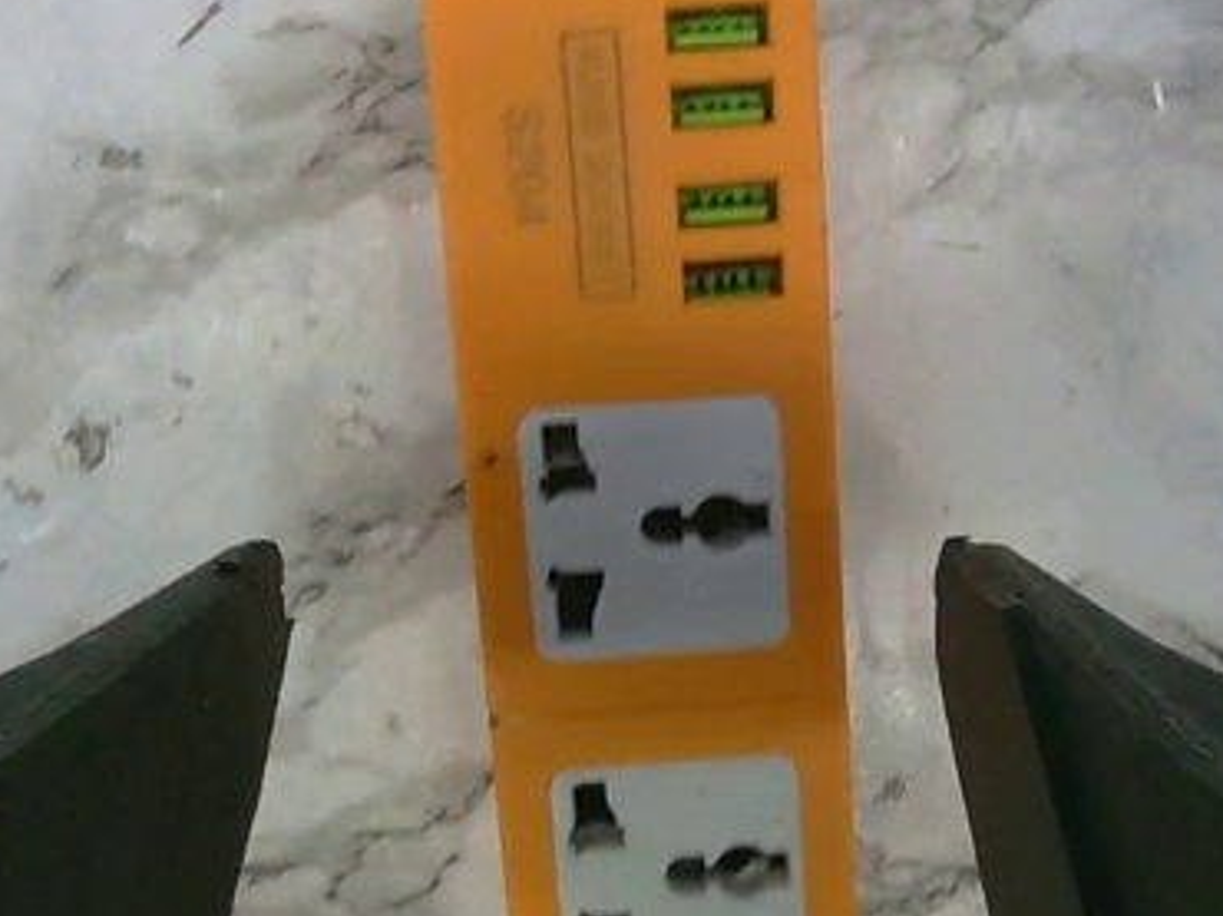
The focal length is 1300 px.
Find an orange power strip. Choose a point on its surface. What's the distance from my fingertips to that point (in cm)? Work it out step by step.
Where the fingertips would meet: pixel (617, 579), depth ≈ 14.9 cm
Orange power strip: pixel (626, 54), depth ≈ 16.1 cm
Ahead = object depth − fingertip depth = 16.1 − 14.9 = 1.2 cm
Right of the fingertips ≈ 0.1 cm
Down from the fingertips ≈ -6.3 cm
Total distance = √(ahead² + right² + down²) = √(1.2² + 0.1² + (-6.3)²) = 6.4 cm
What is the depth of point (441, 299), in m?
0.196
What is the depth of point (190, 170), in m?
0.191
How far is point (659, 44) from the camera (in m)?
0.161
